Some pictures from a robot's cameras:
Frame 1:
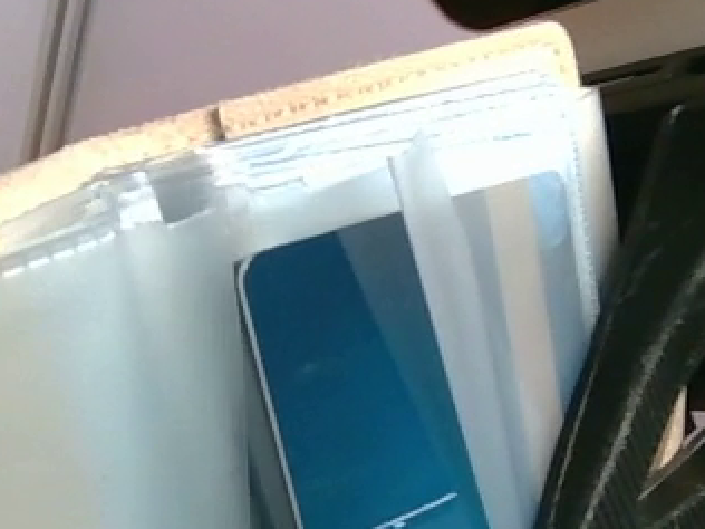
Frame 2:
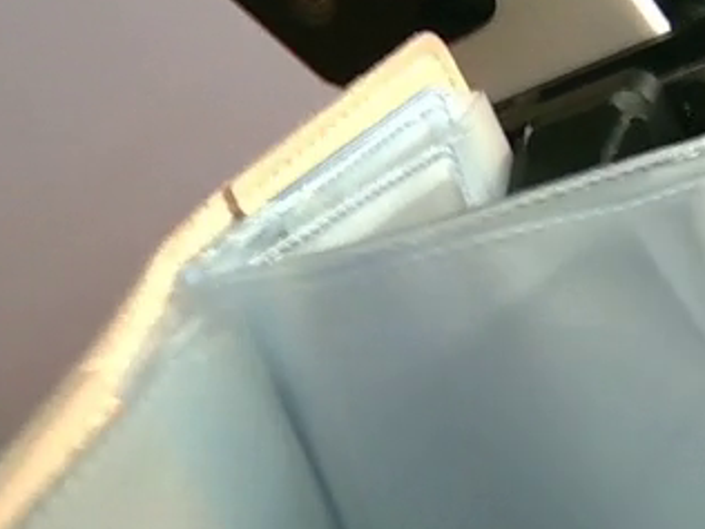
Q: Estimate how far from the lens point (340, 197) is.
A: 12.6 centimetres.
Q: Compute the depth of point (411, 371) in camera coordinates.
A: 10.4 centimetres.
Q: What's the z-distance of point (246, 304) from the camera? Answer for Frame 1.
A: 7.9 centimetres.
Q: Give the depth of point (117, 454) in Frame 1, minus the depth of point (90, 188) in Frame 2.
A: -72.6 centimetres.
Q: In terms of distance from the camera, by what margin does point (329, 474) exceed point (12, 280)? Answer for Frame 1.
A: 2.1 centimetres.
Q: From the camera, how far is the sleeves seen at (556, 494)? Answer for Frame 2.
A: 10.5 centimetres.
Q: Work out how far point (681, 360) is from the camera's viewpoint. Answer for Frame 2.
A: 9.9 centimetres.
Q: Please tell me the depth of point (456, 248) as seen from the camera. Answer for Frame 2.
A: 10.0 centimetres.
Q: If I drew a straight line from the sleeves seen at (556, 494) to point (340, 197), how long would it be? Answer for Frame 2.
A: 5.1 centimetres.
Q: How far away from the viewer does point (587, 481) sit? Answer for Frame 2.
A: 10.4 centimetres.
